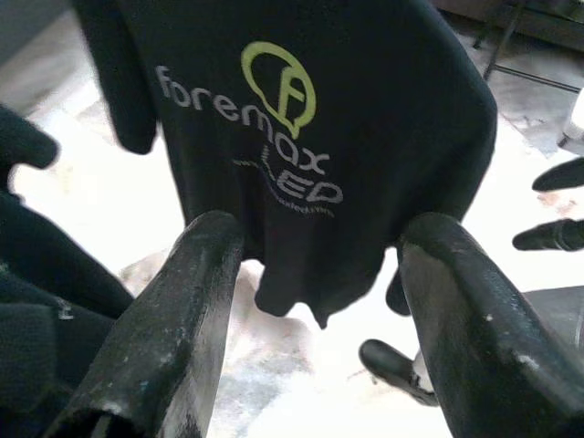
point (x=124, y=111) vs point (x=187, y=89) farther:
Point (x=124, y=111)
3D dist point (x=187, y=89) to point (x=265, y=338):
22.3 in
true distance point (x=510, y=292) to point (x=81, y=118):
45.2 in
